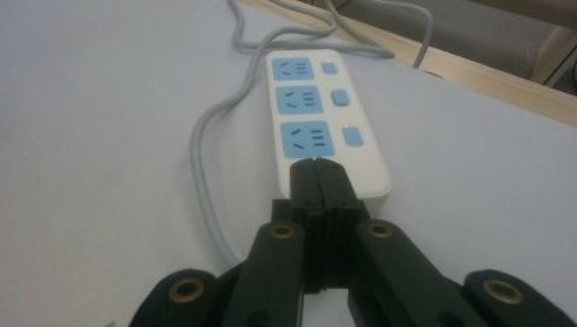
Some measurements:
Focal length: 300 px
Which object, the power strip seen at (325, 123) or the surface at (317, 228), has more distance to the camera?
power strip seen at (325, 123)

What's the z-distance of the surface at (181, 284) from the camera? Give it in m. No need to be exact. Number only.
0.06

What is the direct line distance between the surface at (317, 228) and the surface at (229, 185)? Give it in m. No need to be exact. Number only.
0.14

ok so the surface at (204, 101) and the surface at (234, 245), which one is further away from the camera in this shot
surface at (204, 101)

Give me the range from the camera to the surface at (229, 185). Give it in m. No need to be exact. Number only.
0.21

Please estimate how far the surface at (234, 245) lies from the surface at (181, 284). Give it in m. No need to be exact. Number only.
0.13

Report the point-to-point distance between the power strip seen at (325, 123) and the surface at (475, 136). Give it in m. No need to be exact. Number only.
0.14

